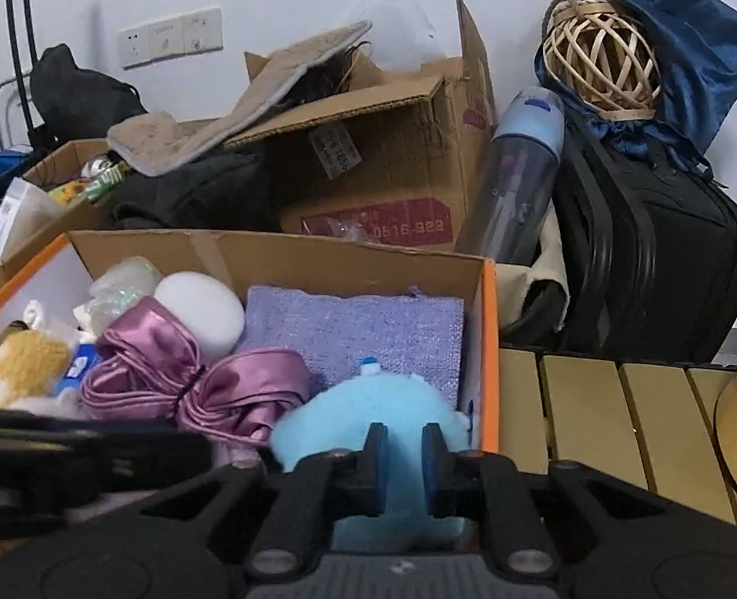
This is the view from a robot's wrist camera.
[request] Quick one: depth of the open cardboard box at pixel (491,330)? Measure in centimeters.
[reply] Somewhere near 18.9 centimeters.
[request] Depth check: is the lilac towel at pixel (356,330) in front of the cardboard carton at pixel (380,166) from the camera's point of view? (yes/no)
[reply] yes
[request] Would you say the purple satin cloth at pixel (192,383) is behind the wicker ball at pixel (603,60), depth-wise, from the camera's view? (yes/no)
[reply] no
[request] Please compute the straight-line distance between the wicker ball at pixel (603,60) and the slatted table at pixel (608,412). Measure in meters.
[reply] About 0.520 meters, straight-line.
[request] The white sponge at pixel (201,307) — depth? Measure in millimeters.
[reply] The camera is 248 millimeters from the white sponge at pixel (201,307).
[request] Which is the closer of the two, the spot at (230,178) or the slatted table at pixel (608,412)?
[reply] The slatted table at pixel (608,412) is nearer.
